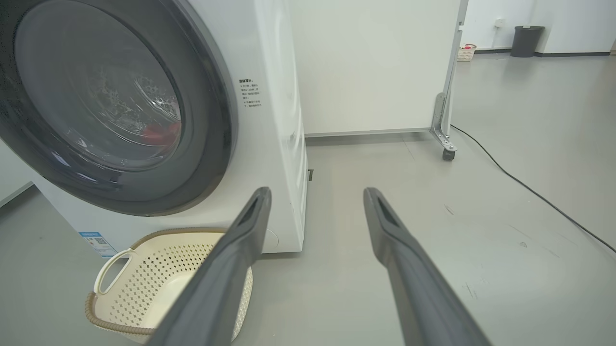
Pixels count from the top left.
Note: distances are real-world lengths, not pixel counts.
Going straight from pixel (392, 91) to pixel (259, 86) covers 72.3 centimetres.
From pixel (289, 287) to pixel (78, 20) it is 61.9 centimetres.
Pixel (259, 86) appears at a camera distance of 36.5 centimetres.
